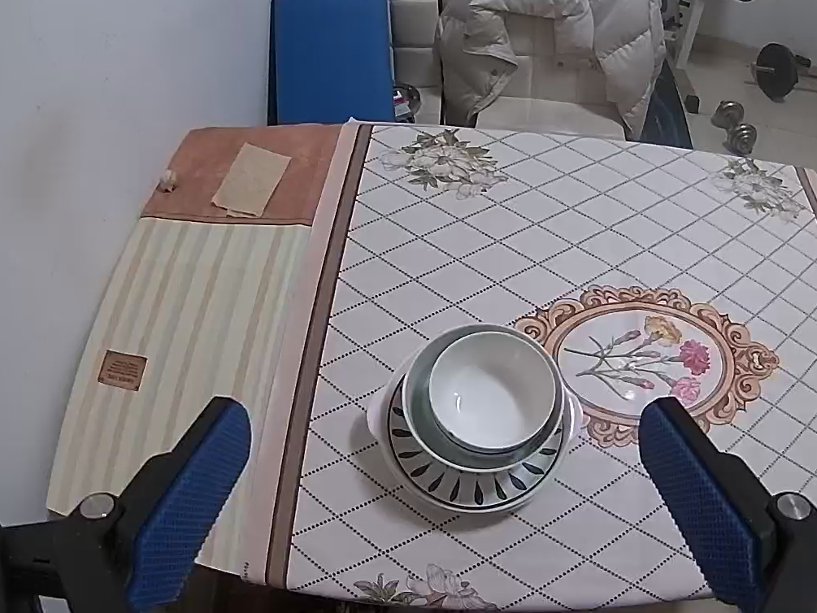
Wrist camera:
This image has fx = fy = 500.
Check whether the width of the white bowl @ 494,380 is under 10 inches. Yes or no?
Yes
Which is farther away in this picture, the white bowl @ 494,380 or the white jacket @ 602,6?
white jacket
